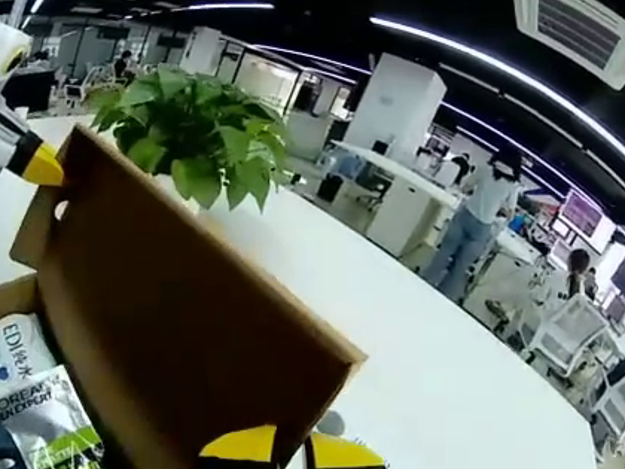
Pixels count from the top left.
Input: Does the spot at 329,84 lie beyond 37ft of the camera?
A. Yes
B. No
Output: B. No
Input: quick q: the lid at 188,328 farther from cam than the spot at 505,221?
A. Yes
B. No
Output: B. No
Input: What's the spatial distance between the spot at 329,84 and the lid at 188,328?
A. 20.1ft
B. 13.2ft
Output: A. 20.1ft
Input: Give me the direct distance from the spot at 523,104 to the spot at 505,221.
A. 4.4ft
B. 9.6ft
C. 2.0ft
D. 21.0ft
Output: B. 9.6ft
